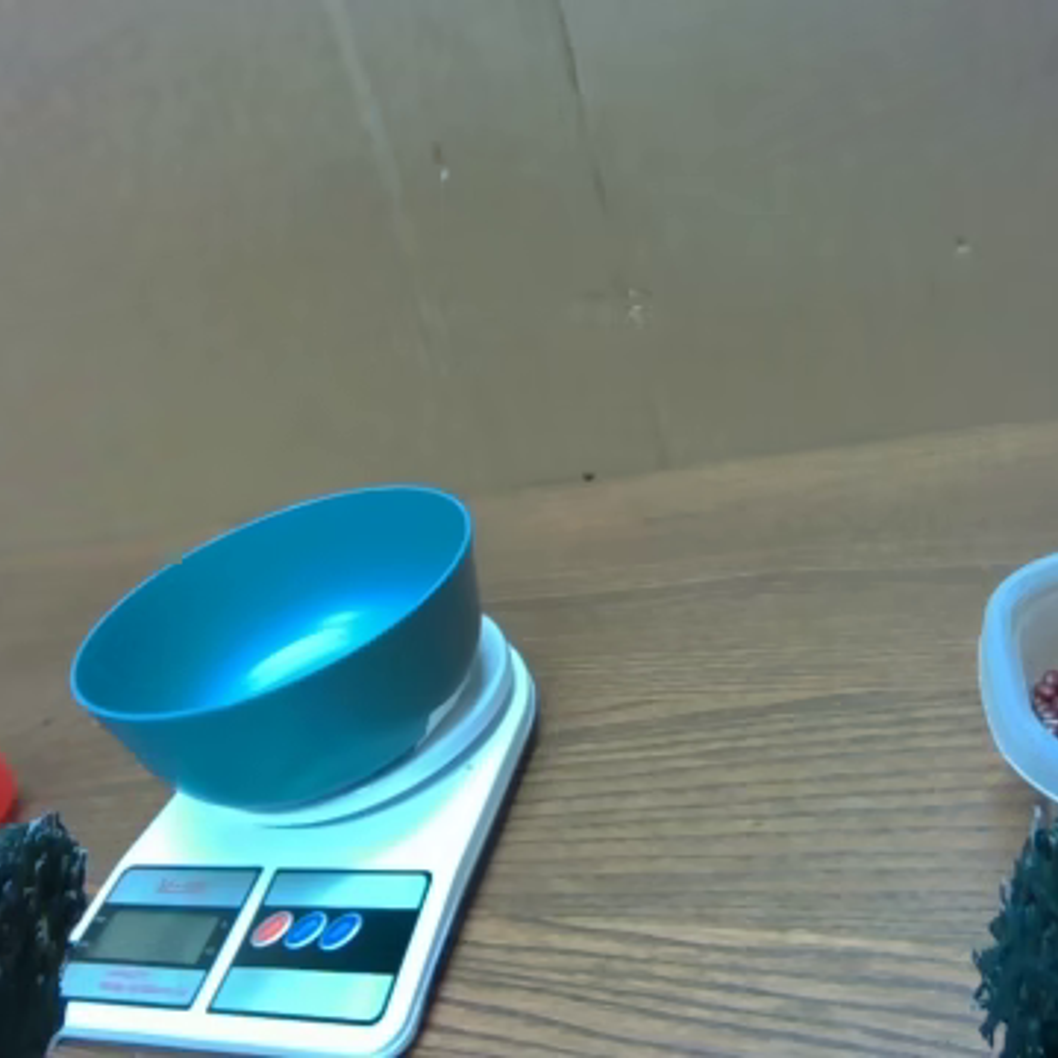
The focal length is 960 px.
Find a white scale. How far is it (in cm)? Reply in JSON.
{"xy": [260, 938], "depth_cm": 33.3}
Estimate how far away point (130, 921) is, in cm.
35.8
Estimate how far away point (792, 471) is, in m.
0.593
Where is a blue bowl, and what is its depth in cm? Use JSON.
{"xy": [201, 677], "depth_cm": 43.5}
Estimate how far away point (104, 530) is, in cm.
83.7
